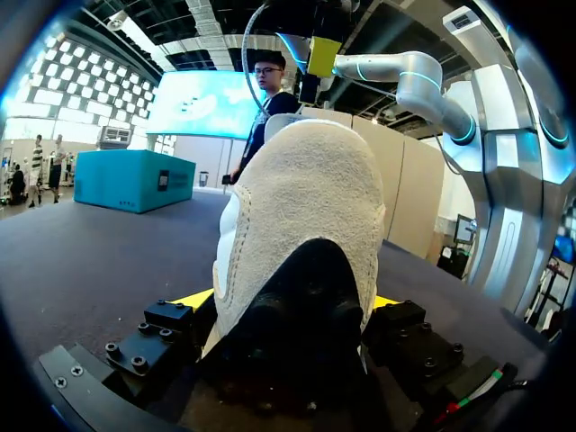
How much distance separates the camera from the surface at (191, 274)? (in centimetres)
17

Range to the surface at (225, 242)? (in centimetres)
7

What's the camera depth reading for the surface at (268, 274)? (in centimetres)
6

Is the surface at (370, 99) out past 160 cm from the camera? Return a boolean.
True

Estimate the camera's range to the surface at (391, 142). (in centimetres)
204

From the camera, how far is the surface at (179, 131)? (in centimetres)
129

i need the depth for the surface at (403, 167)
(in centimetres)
210

